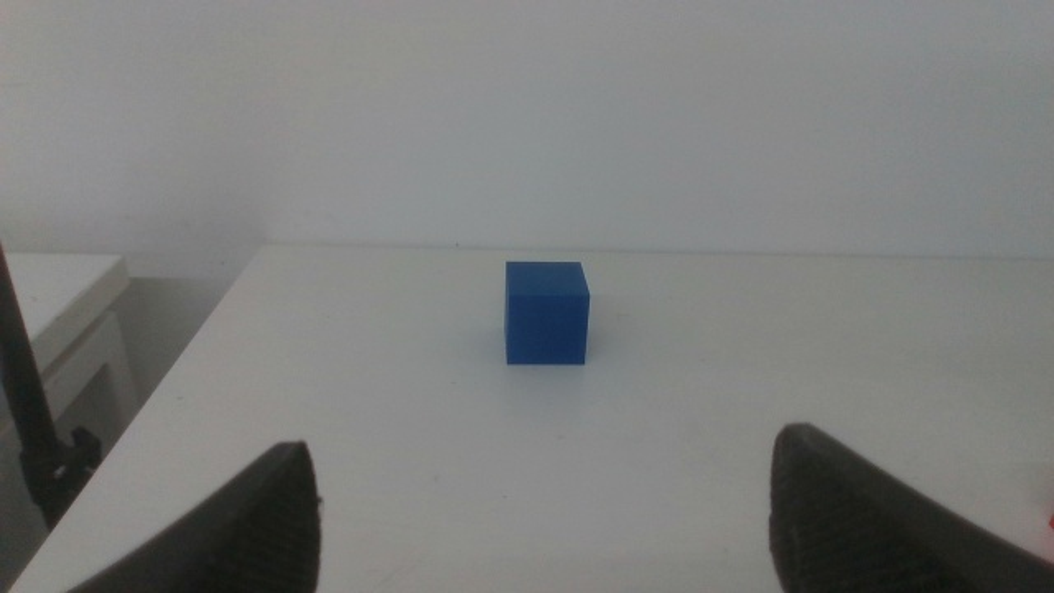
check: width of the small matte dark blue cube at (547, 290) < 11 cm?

yes

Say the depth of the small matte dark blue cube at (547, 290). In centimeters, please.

47.2 cm

